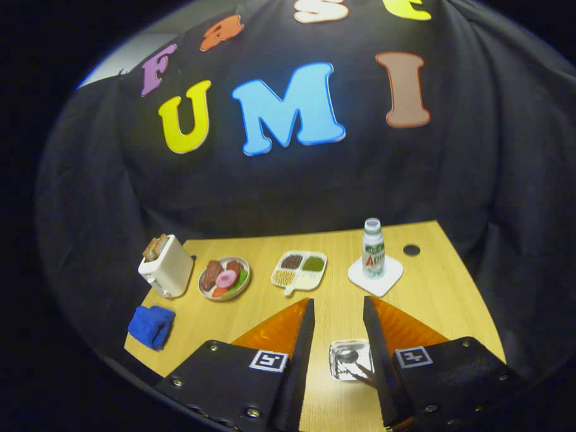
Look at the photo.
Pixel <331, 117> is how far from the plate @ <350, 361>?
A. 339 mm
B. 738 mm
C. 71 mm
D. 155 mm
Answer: B
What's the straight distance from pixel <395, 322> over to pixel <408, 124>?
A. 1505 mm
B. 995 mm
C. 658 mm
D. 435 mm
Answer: C
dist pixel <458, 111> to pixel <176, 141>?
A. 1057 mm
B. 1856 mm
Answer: A
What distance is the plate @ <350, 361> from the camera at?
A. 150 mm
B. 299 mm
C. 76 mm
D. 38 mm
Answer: B
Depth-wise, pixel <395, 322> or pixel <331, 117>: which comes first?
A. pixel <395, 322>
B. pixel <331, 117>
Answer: A
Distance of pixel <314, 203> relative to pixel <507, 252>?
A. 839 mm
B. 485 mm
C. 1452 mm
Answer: A
